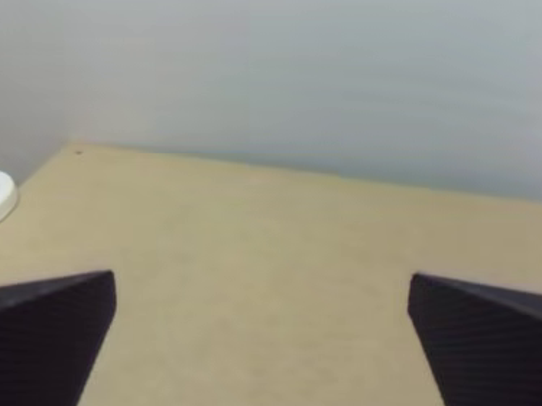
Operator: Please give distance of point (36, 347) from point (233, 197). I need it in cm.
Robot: roughly 41.5 cm
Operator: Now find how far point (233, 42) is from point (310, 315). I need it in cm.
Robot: roughly 30.7 cm
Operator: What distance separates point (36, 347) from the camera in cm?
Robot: roughly 7.4 cm
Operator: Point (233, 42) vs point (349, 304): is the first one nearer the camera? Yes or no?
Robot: no
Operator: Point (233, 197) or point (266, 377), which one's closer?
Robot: point (266, 377)
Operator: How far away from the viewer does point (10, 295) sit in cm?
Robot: roughly 7.1 cm
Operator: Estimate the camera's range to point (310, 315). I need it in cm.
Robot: roughly 34.2 cm
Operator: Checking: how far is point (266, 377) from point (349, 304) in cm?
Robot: roughly 9.8 cm
